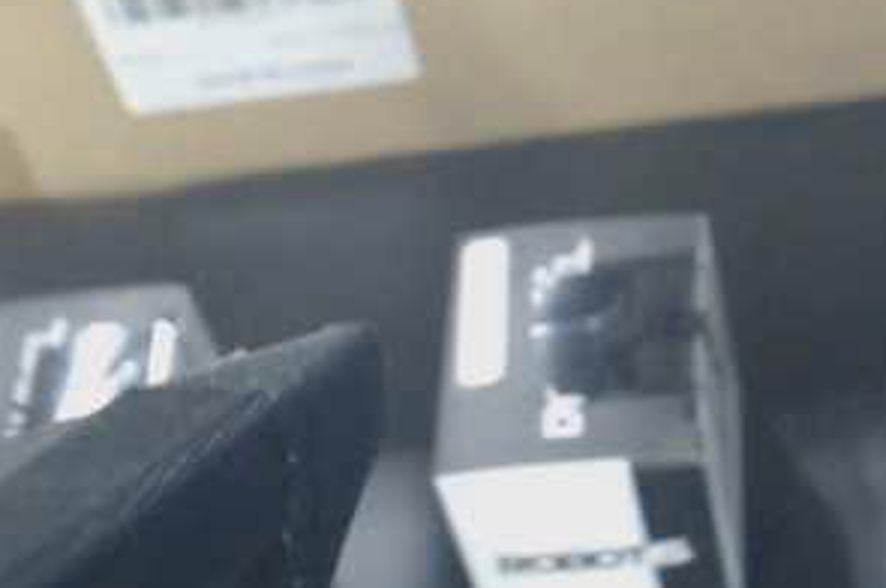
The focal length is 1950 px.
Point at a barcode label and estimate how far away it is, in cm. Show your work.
Pixel: (250, 25)
Edge pixels: (94, 47), (407, 9)
Apparent size = √((407 − 94)² + (47 − 9)²) = 315 px
Actual size ≈ 7.2 cm
Distance = focal length × actual size / apparent size = 1950 × 7.2 / 315 = 44.6 cm
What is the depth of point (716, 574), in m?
0.36
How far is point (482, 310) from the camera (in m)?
0.36
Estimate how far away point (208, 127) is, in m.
0.46
